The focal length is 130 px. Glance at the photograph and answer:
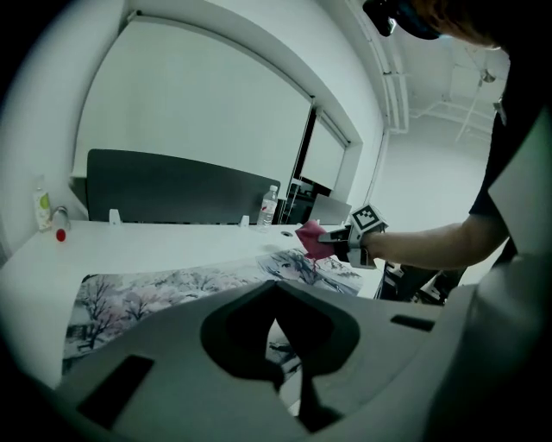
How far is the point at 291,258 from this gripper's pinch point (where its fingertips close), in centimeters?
37.4

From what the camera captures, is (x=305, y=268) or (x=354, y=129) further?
(x=354, y=129)

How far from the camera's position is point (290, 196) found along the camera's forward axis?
1.19 m

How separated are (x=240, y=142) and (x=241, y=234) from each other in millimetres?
493

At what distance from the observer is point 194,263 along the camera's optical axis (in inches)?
11.84

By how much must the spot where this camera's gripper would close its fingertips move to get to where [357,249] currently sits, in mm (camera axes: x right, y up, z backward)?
(199, -24, -182)

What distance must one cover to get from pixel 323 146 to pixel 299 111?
486 millimetres

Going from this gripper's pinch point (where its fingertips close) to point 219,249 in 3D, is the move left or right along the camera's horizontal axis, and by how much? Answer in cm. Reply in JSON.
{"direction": "left", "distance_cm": 18.9}

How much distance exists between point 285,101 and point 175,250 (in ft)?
3.29

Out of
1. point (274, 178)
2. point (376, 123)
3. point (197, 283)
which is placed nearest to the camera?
point (197, 283)

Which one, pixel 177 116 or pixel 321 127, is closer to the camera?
pixel 177 116

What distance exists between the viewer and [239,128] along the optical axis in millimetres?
600

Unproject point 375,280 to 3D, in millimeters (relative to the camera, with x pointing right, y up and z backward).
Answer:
(424, -264, -440)

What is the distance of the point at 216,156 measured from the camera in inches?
23.23

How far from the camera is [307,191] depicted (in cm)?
143.0

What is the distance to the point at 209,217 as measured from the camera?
505 mm

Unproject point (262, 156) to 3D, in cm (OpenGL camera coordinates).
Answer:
(-7.7, 38.0, -75.4)

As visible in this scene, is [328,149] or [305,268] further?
[328,149]

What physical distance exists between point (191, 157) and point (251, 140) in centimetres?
33.6

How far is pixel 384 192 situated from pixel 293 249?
2.58m

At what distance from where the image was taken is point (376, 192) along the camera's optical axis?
214.4 cm

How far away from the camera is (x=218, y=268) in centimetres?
31.7

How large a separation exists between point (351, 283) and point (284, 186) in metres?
0.76

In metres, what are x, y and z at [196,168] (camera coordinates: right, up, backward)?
(-0.280, 0.177, -0.405)

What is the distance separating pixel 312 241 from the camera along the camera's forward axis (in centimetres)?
41.2

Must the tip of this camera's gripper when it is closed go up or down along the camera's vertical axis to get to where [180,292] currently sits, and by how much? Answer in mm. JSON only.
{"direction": "down", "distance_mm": 97}

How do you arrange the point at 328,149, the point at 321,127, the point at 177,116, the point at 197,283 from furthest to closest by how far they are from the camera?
1. the point at 328,149
2. the point at 321,127
3. the point at 177,116
4. the point at 197,283
